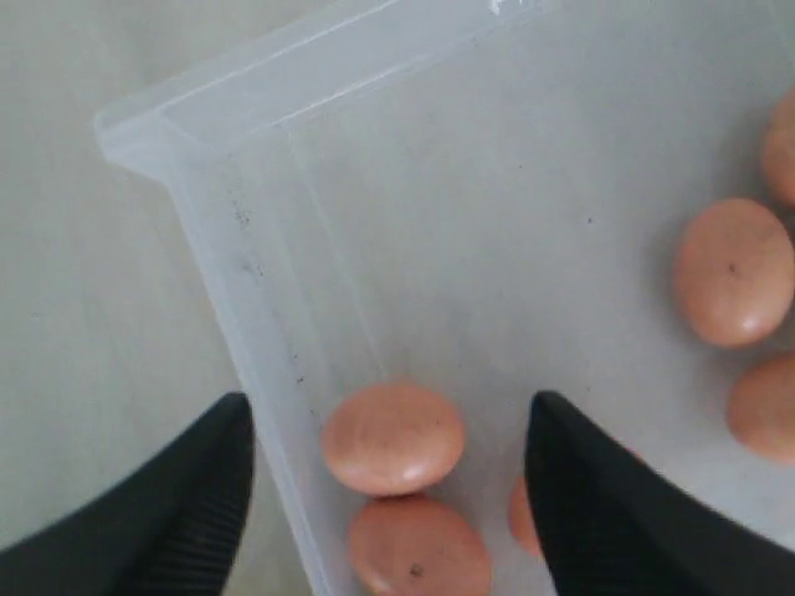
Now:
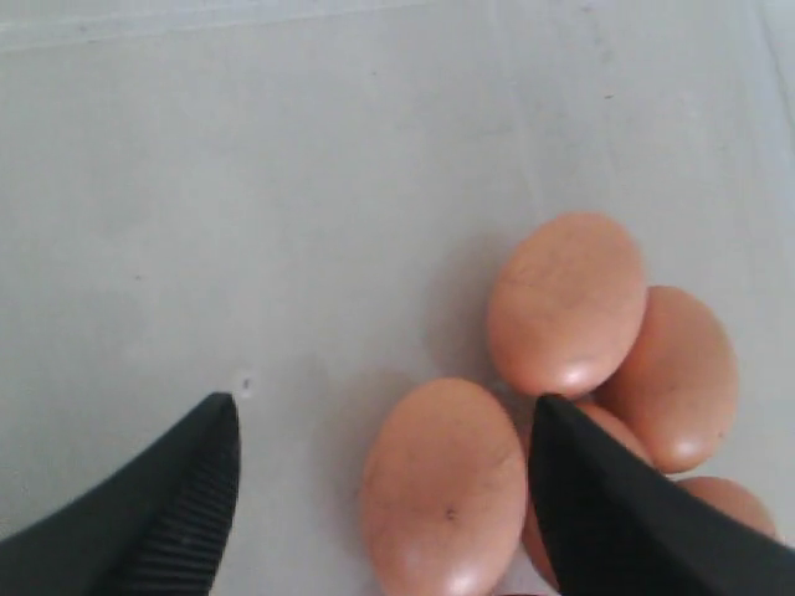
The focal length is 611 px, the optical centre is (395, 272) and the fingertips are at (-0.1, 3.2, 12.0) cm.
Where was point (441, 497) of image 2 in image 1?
[726, 261]
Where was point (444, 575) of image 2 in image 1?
[734, 309]
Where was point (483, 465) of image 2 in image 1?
[756, 241]
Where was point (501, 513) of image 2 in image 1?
[772, 268]
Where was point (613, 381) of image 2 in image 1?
out of view
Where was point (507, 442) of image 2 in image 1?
[774, 228]
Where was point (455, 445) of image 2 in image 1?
[735, 233]
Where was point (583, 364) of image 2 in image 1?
out of view
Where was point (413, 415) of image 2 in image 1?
[705, 222]
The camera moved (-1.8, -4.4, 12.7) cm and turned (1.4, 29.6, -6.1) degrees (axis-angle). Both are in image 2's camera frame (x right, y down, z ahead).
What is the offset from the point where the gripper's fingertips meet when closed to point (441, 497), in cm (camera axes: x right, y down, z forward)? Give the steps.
Match in image 1: (726, 261)
Lens distortion: small
Corrected for the turn = (726, 261) rotated by (-1.4, -29.6, 6.1) degrees = (382, 292)
Parallax in y = 292 - 497 = -205 px
Pixels from centre = 292 - 272 = 20 px
Depth = (focal length · move down - pixels from centre · move ahead) / parallax = (611 · (-4.4) - 20 · 12.7) / (-205) = (-2688.4 - 254) / (-205) = -2942.4 / (-205) = 14.4 cm
Right of the camera = (x - centre x) · depth / focal length = (441 - 395) · 14.4 / 611 = 1.1 cm
Down from the camera = (y - centre y) · depth / focal length = (497 - 272) · 14.4 / 611 = 5.3 cm
From the fingertips = (right, down, depth) - fingertips = (1.1, 5.3, 14.4) - (-0.1, 3.2, 12.0) = (1.2, 2.1, 2.4) cm
Is that point where the fingertips would close? no
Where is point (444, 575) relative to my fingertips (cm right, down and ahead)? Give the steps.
Match in image 1: (734, 309)
Lens distortion: small
Corrected for the turn = (734, 309) rotated by (-1.4, -29.6, 6.1) degrees = (384, 334)
Parallax in y = 334 - 575 = -241 px
Pixels from centre = 334 - 272 = 62 px
Depth = (focal length · move down - pixels from centre · move ahead) / parallax = (611 · (-4.4) - 62 · 12.7) / (-241) = (-2688.4 - 787.4) / (-241) = -3475.8 / (-241) = 14.4 cm
Right of the camera = (x - centre x) · depth / focal length = (444 - 395) · 14.4 / 611 = 1.2 cm
Down from the camera = (y - centre y) · depth / focal length = (575 - 272) · 14.4 / 611 = 7.1 cm
From the fingertips = (right, down, depth) - fingertips = (1.2, 7.1, 14.4) - (-0.1, 3.2, 12.0) = (1.3, 3.9, 2.4) cm
Is that point where the fingertips would close? no
